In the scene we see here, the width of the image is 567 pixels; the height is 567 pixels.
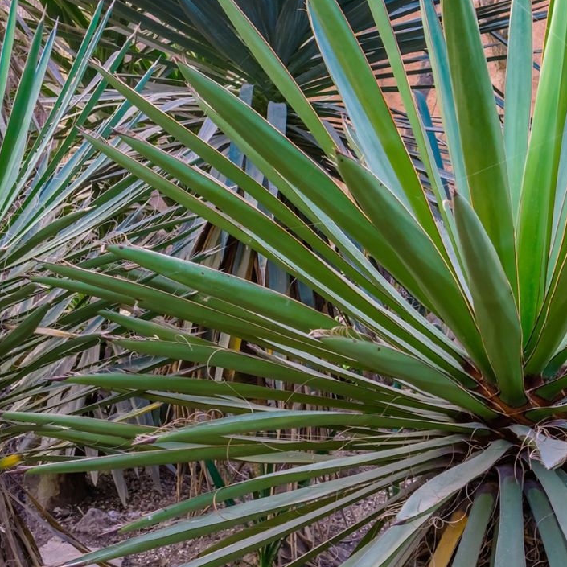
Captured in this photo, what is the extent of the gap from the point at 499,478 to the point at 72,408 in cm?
167

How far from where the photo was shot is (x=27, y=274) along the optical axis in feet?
6.03

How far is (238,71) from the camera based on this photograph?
3014mm

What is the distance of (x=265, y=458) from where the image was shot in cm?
136

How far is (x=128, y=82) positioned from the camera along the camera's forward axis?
323 centimetres

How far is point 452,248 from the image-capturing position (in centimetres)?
133

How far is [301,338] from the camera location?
1.27 metres

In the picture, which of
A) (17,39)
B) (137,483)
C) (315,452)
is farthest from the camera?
(137,483)

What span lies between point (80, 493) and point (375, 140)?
11.3 ft

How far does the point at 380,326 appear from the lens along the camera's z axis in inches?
49.6

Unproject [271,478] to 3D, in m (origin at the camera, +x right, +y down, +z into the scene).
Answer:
(-0.02, 0.32, 1.26)

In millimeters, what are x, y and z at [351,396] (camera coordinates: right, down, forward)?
(113, 186, 1287)

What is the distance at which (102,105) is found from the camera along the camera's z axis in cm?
302

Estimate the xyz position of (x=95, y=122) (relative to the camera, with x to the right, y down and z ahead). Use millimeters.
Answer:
(-745, -635, 3148)

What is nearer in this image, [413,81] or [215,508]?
[215,508]

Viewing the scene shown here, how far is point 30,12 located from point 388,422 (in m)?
3.43

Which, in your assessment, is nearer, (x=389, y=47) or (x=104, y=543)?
(x=389, y=47)

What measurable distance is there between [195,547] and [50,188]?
2.17 metres

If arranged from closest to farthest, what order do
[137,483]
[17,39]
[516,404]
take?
1. [516,404]
2. [17,39]
3. [137,483]

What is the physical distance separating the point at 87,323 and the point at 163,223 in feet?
1.07

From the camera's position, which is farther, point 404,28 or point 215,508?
point 404,28

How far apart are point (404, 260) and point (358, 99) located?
45cm

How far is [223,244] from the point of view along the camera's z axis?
2.52 metres
